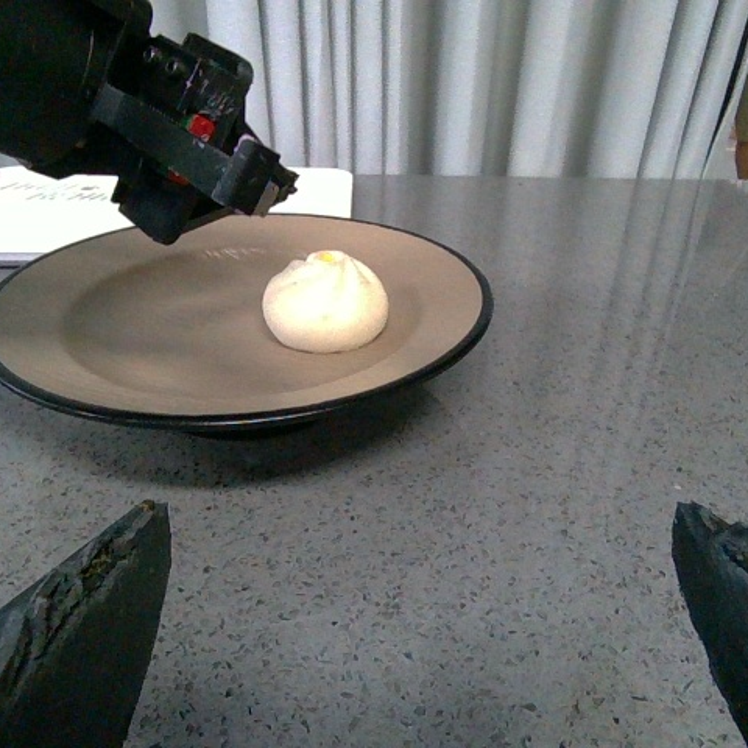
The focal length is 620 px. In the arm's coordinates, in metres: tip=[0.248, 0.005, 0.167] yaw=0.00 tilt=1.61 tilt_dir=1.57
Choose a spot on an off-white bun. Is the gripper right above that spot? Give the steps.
Off-white bun: pixel (323, 303)
Spot straight below the gripper: below the picture
Offset right in the picture ~ -0.023 m
Offset up in the picture ~ 0.174 m
Picture right, in the arm's axes = (cos(yaw), sin(yaw)) = (cos(0.00), sin(0.00)) = (1.000, 0.000)
Picture up, in the arm's axes = (-sin(yaw), cos(yaw)) = (0.000, 1.000)
Move = offset right * picture right + offset up * picture up = -0.023 * (1.000, 0.000) + 0.174 * (0.000, 1.000) = (-0.023, 0.174) m
Goal = tip + move = (0.248, 0.005) + (-0.023, 0.174) = (0.225, 0.179) m
Distance to move = sqrt((-0.023)**2 + 0.174**2) = 0.176 m
Lined up (within 0.02 m)? 0.176 >= 0.02, so no
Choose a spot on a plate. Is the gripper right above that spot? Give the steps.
Plate: pixel (123, 328)
Spot straight below the gripper: below the picture
Offset right in the picture ~ -0.120 m
Offset up in the picture ~ 0.194 m
Picture right, in the arm's axes = (cos(yaw), sin(yaw)) = (cos(0.00), sin(0.00)) = (1.000, 0.000)
Picture up, in the arm's axes = (-sin(yaw), cos(yaw)) = (0.000, 1.000)
Move = offset right * picture right + offset up * picture up = -0.120 * (1.000, 0.000) + 0.194 * (0.000, 1.000) = (-0.120, 0.194) m
Goal = tip + move = (0.248, 0.005) + (-0.120, 0.194) = (0.128, 0.199) m
Distance to move = sqrt((-0.120)**2 + 0.194**2) = 0.228 m
Lined up (within 0.02 m)? 0.228 >= 0.02, so no
